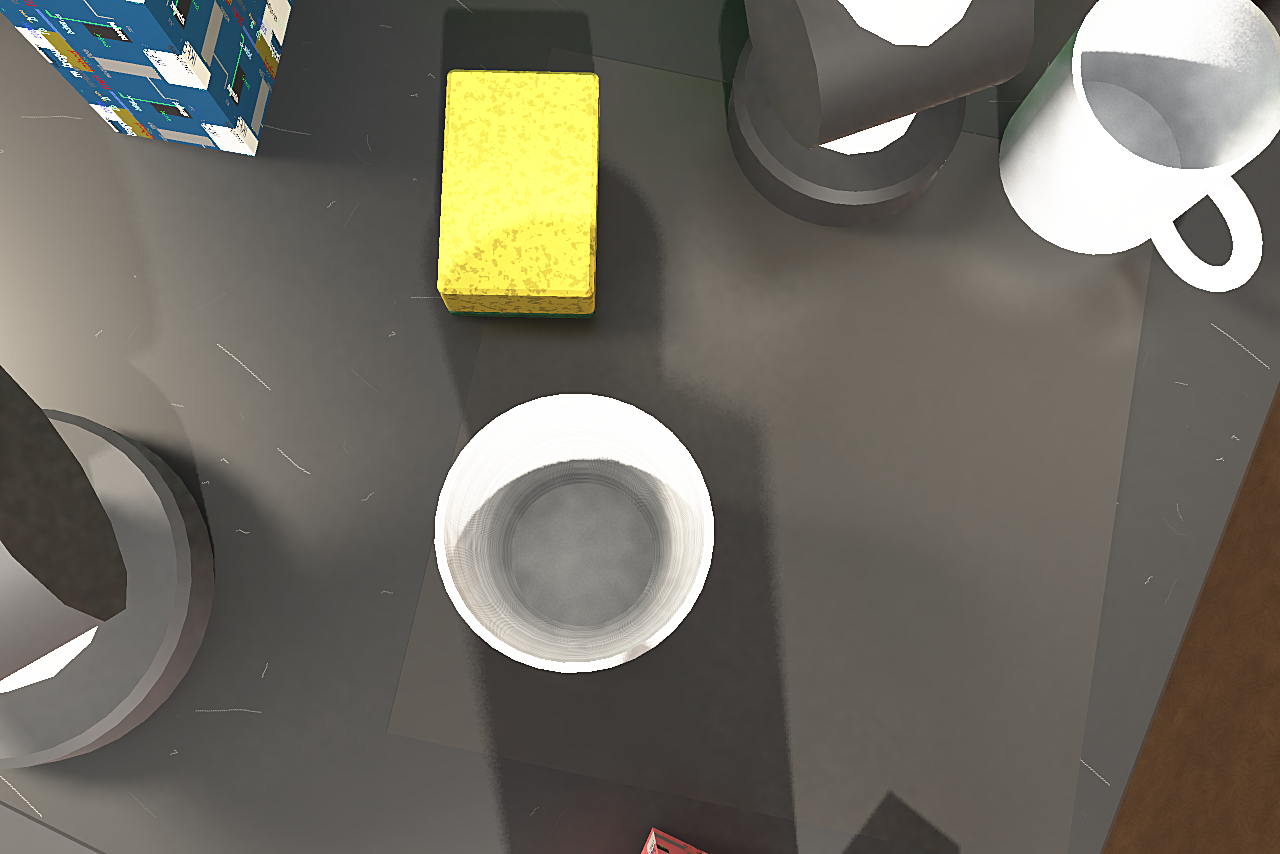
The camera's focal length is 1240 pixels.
> From where this photo was taken, how far away is the point at (530, 610)? Tell me briefly.
Its depth is about 482 mm.
> Tell me the distance from the camera to the sponge seen at (520, 194). Tell me briefly.
The depth is 493 mm.
> Give me the range from the camera to the cup seen at (574, 533). Tell me briefly.
I'd estimate 500 mm.
> Tell me the distance from the viewpoint to the mug seen at (1160, 111). Tell me briefly.
Looks like 536 mm.
